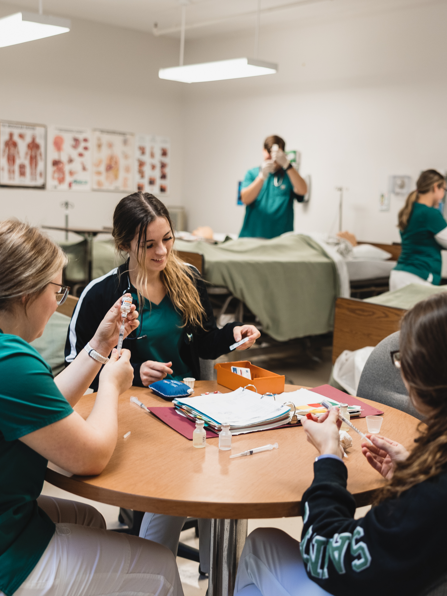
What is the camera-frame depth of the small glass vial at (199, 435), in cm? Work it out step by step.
Edges: (199, 419), (199, 448)
Real size parallel to the image plane ≈ 6.7 cm
Apparent size = 448 - 419 = 29 px
Focal length ≈ 680 px
Depth = focal length * real size / apparent size = 680 * 6.7 / 29 = 157.1 cm
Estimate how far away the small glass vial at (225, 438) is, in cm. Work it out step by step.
Edges: (225, 423), (224, 450)
Real size parallel to the image plane ≈ 6.1 cm
Apparent size = sqrt((225 - 224)^2 + (450 - 423)^2) = 27 px
Depth = focal length * real size / apparent size = 680 * 6.1 / 27 = 153.6 cm
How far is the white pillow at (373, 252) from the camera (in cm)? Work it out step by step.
Edges: (352, 252), (391, 255)
Real size parallel to the image plane ≈ 32.4 cm
Apparent size = sqrt((391 - 352)^2 + (255 - 252)^2) = 39 px
Depth = focal length * real size / apparent size = 680 * 32.4 / 39 = 564.9 cm
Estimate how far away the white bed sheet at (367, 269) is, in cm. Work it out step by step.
Edges: (347, 268), (395, 265)
Real size parallel to the image plane ≈ 38.1 cm
Apparent size = sqrt((395 - 347)^2 + (268 - 265)^2) = 48 px
Depth = focal length * real size / apparent size = 680 * 38.1 / 48 = 539.8 cm
